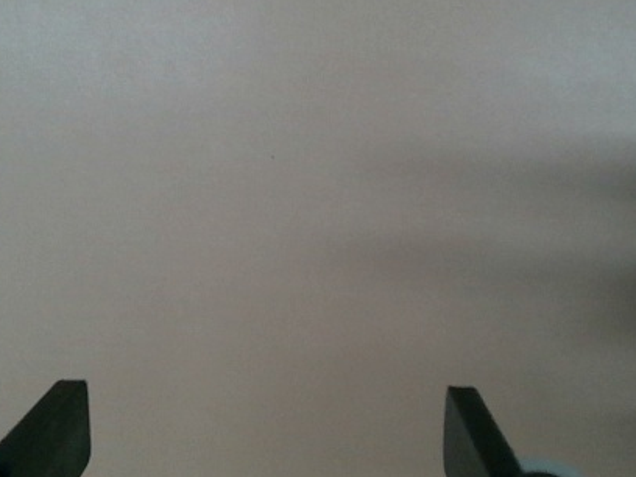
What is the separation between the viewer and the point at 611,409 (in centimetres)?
67.7

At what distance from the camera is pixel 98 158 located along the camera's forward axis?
1.925ft

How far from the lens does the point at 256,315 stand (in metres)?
0.633

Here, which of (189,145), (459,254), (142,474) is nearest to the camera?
(189,145)

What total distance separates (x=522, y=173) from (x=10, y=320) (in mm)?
546

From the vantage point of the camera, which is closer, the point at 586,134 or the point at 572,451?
the point at 586,134

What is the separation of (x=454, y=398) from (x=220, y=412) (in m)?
0.549

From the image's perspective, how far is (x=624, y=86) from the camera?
0.596 m

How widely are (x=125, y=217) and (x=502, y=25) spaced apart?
417mm

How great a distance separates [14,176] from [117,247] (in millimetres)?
122

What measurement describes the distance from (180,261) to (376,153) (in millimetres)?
226

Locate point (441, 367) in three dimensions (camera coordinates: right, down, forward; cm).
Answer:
(13.1, 13.5, 65.6)

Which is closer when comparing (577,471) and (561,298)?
(561,298)

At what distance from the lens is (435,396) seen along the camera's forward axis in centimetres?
66.4

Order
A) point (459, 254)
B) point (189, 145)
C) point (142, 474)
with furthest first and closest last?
1. point (142, 474)
2. point (459, 254)
3. point (189, 145)

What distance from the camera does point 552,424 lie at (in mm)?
678

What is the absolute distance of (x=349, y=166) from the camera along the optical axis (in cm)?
60.0

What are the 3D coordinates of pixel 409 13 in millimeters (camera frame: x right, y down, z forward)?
(88, -217, 569)

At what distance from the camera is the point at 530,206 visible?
62.0 centimetres

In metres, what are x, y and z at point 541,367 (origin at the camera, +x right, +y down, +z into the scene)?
(0.239, 0.137, 0.662)

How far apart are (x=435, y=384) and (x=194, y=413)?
10.22 inches

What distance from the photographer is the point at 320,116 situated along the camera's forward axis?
0.588 m

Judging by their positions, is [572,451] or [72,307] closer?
[72,307]
